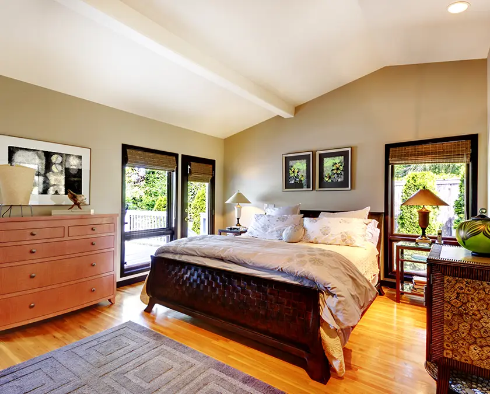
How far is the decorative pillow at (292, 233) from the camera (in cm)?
351.6
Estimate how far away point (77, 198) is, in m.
3.215
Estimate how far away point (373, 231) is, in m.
3.619
